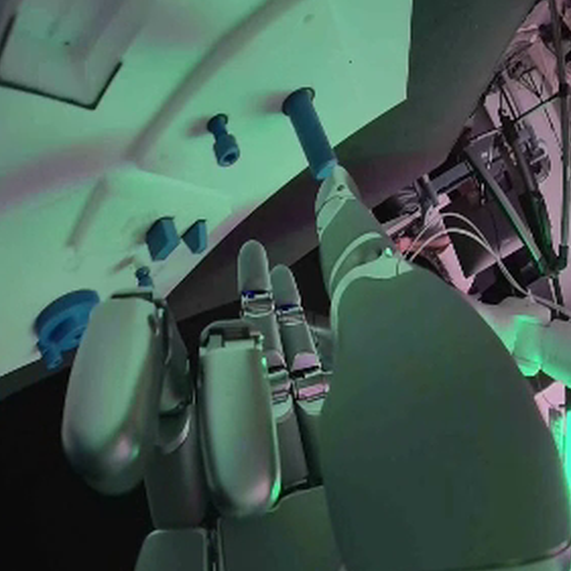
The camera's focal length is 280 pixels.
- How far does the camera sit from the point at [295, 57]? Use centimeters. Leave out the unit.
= 13.0
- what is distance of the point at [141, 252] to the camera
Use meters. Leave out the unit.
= 0.211
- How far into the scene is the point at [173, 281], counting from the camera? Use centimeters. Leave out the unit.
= 33.7
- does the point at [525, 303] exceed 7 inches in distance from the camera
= yes
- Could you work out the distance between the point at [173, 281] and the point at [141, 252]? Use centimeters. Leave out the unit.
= 12.8
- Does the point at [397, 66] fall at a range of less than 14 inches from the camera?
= yes
